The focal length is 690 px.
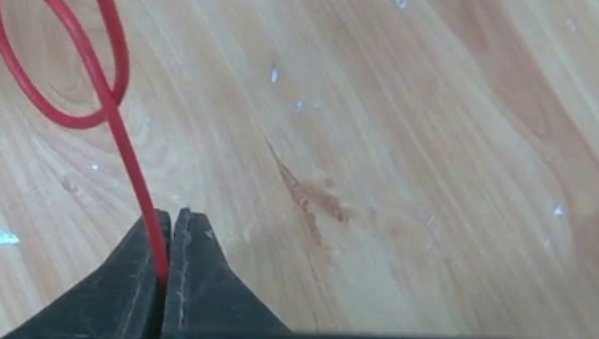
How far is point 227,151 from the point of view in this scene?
18.8 cm

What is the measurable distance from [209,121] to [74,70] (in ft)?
0.138

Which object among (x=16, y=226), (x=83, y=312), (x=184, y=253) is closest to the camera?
(x=83, y=312)

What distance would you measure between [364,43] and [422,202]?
0.046m

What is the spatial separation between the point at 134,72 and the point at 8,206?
52mm

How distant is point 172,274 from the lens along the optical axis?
105 millimetres

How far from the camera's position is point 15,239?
18.4 cm

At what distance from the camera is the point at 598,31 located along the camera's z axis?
0.195 m

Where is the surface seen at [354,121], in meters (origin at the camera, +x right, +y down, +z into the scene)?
(0.014, -0.013, 0.190)

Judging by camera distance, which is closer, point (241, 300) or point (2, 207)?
point (241, 300)

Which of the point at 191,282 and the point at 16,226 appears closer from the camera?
the point at 191,282

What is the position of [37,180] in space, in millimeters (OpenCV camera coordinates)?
(-74, 3, 185)

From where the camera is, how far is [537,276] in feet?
0.619

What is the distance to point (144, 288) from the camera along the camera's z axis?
0.098 metres

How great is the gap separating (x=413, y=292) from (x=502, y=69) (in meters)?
0.064

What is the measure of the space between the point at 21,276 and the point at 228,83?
0.260ft

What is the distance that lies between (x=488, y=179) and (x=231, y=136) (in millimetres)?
69

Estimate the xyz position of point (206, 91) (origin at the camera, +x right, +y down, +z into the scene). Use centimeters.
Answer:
(-2.6, -2.2, 18.9)

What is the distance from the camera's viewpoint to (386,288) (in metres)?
0.187

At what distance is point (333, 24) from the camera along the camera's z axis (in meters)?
0.192

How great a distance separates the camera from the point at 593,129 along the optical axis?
192 millimetres

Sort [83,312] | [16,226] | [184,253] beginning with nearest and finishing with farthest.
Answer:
[83,312], [184,253], [16,226]

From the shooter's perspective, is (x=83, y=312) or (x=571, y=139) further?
(x=571, y=139)
